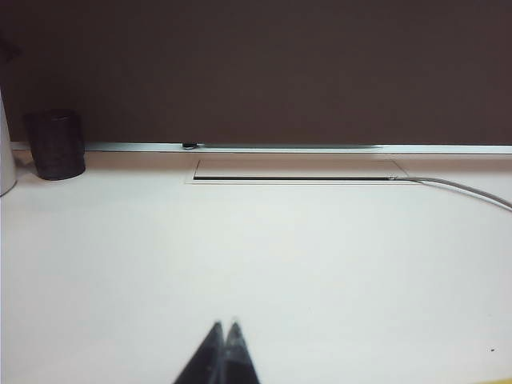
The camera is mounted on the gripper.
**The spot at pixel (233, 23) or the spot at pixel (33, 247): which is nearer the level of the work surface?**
The spot at pixel (33, 247).

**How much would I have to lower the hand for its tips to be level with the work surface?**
About 17.0 centimetres.

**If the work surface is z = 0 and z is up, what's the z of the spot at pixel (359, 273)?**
About 0.0 centimetres.

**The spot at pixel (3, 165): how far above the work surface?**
About 4.6 centimetres.

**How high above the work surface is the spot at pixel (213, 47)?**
About 20.1 centimetres.

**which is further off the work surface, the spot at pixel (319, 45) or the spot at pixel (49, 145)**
The spot at pixel (319, 45).

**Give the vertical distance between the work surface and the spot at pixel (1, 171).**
About 3.9 centimetres.

